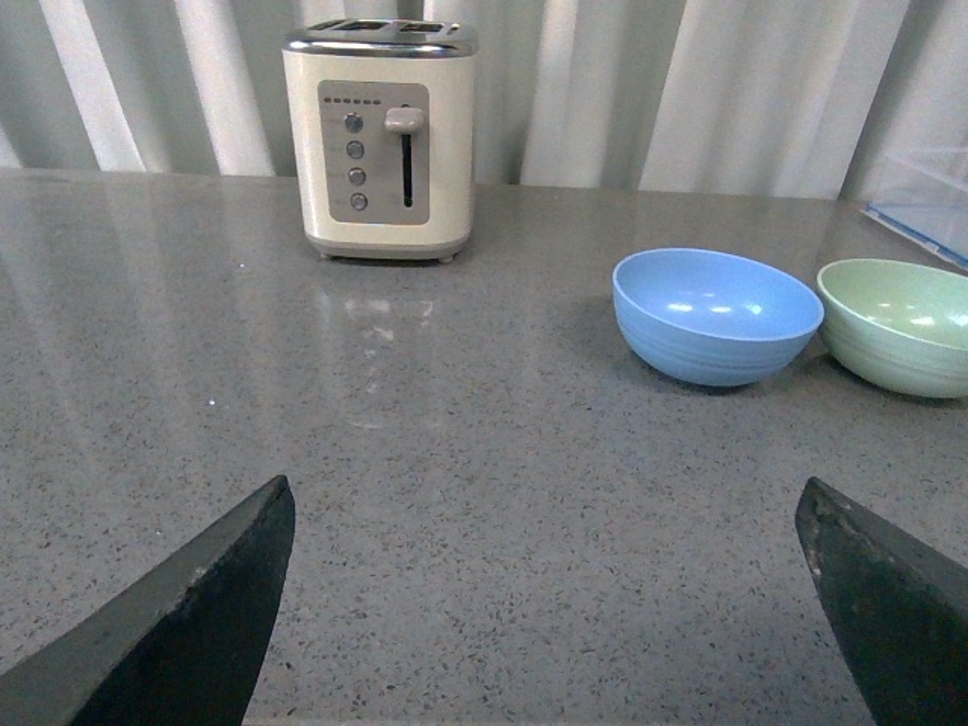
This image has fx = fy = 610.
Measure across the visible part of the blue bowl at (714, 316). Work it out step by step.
Physical size ≈ 12.5 cm
Opposite edges: (616, 317), (823, 317)
Size in pixels = 823 − 616 = 207 px
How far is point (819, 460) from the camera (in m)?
0.338
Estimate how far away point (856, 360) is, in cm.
38.6
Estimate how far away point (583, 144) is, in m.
0.747
